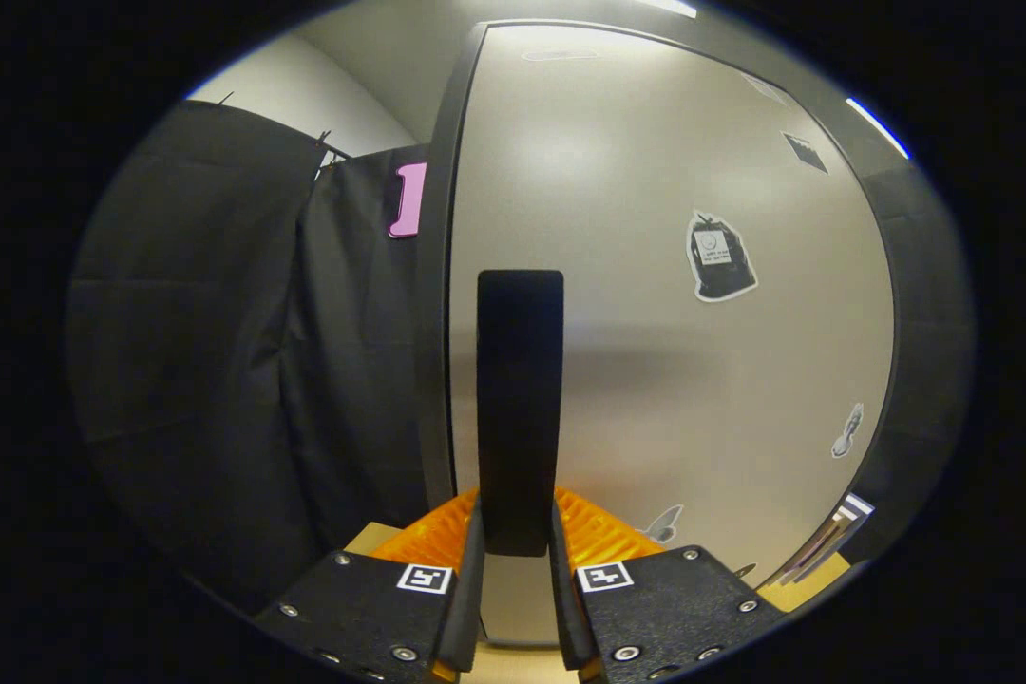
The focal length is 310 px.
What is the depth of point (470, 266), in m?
0.146
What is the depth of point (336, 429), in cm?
83.3
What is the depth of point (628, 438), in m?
0.148
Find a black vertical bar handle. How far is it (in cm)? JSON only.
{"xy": [519, 324], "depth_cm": 9.7}
